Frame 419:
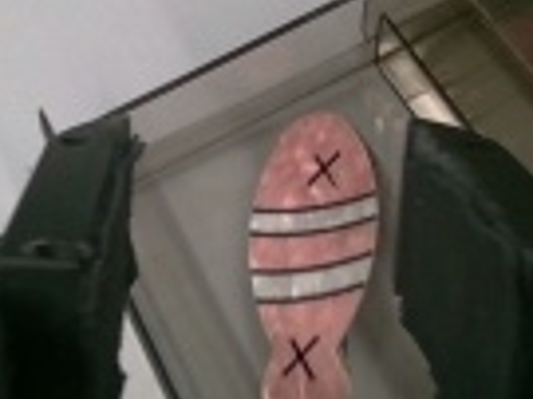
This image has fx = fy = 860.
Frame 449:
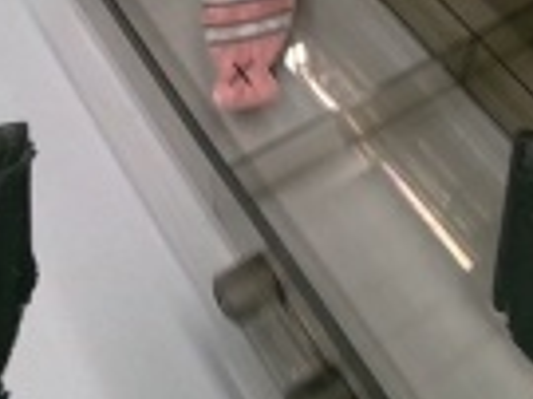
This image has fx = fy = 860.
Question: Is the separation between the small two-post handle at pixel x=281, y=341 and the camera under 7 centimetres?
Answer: no

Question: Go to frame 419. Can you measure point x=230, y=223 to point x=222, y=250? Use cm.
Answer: roughly 0.6 centimetres

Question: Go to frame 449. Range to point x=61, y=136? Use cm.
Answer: roughly 20.1 centimetres

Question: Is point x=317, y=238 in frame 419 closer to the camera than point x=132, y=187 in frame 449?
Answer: yes

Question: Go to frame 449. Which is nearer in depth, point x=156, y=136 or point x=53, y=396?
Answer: point x=53, y=396

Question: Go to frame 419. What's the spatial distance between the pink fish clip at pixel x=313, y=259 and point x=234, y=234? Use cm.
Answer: roughly 1.9 centimetres

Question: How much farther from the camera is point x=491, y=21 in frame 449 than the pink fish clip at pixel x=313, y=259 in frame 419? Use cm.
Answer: 5.5 centimetres

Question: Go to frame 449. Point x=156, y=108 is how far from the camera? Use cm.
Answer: roughly 19.2 centimetres

